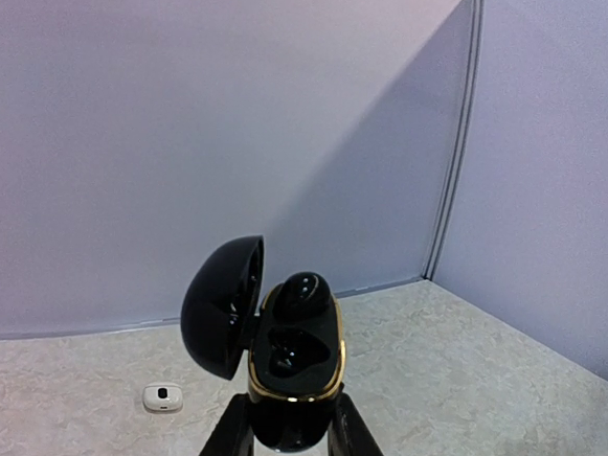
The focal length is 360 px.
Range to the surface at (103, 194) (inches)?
Approximately 19.7 in.
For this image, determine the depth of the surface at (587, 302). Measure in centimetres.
About 65.8 cm.
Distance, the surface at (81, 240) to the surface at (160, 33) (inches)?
Roughly 13.9 in.
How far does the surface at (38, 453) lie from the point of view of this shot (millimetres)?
It's roughly 274 mm from the lens.
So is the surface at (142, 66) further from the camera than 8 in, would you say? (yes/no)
yes
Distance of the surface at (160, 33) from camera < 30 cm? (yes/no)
no
